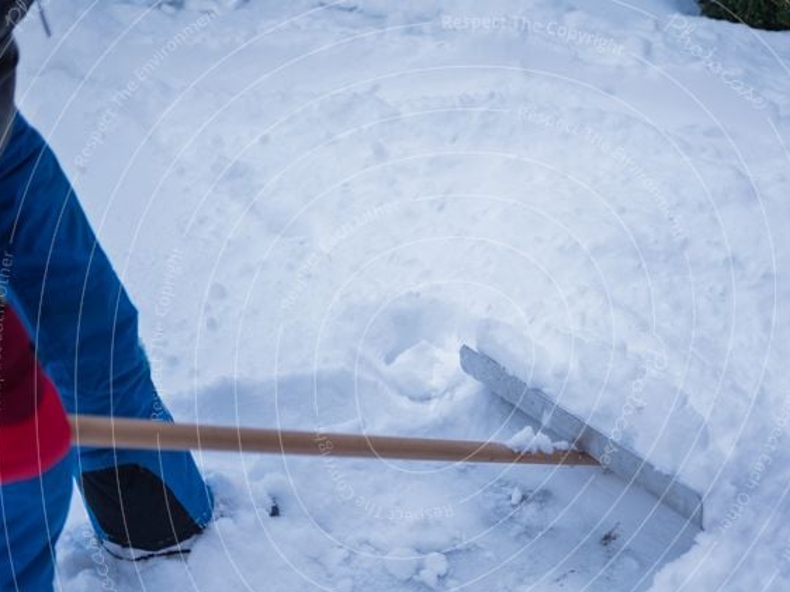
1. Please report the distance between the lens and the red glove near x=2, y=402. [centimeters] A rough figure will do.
160 centimeters, roughly.
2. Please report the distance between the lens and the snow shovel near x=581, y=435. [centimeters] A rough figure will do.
213 centimeters, roughly.
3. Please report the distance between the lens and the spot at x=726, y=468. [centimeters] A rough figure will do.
200 centimeters, roughly.
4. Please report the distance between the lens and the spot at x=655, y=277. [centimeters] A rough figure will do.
222 centimeters, roughly.
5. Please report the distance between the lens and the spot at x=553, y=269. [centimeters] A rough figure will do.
232 centimeters, roughly.
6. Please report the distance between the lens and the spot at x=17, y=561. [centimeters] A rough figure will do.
179 centimeters, roughly.
